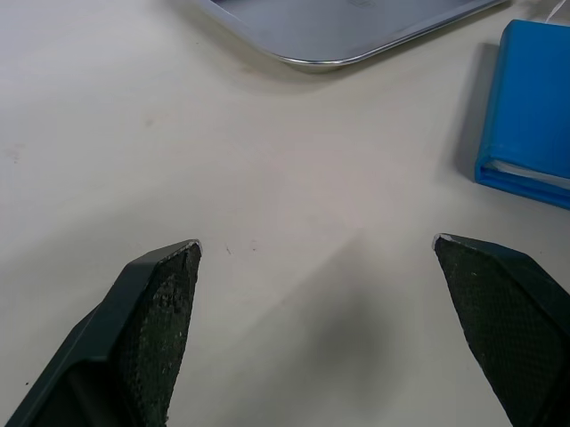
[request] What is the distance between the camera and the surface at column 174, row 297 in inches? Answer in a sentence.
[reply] From the viewpoint of this photo, the surface at column 174, row 297 is 3.1 inches away.
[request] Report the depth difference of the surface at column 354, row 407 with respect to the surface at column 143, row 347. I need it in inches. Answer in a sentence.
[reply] Along the optical axis, the surface at column 354, row 407 lies beyond the surface at column 143, row 347 by 1.9 inches.
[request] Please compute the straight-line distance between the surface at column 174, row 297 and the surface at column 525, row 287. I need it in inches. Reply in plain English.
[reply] Straight-line distance, the surface at column 174, row 297 to the surface at column 525, row 287: 2.9 inches.
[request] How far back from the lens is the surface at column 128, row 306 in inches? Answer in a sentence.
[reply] Along the camera's viewing axis, the surface at column 128, row 306 is 2.4 inches out.
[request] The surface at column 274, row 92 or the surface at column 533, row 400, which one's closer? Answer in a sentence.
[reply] Between the surface at column 533, row 400 and the surface at column 274, row 92, the one that comes first in depth is the surface at column 533, row 400.
